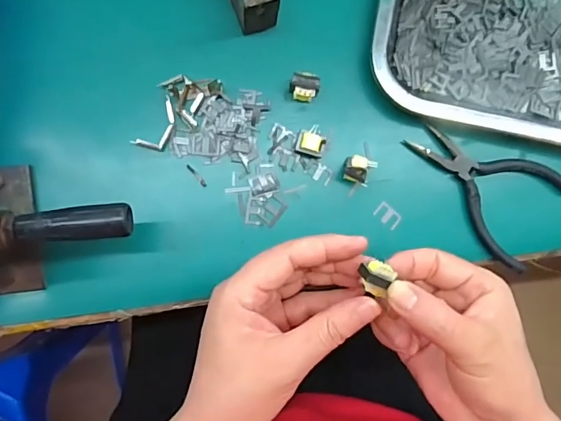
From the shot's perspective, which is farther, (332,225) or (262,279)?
(332,225)

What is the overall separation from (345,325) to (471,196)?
0.146 m

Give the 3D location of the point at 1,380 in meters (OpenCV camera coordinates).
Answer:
(-0.352, 0.215, 0.607)

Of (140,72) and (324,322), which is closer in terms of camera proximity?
(324,322)

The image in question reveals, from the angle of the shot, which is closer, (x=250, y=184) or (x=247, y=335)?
(x=247, y=335)

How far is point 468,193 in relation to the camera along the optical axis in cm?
32.8

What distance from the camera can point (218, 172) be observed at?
319mm

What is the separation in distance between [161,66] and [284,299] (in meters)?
0.177

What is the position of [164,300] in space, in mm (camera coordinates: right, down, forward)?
(-78, 61, 320)

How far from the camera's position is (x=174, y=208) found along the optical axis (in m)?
0.318

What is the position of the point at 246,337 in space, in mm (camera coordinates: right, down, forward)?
(-17, 66, 245)

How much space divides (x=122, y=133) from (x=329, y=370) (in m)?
0.243

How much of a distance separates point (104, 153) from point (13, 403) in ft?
1.486

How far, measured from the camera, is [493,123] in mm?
319

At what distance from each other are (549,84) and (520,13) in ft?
0.185

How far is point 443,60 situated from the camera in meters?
0.330

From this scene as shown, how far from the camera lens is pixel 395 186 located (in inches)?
12.94

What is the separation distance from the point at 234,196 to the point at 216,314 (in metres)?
0.094

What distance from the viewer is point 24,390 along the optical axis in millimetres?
610

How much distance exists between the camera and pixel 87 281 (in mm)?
313

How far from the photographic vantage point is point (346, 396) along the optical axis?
0.373 metres
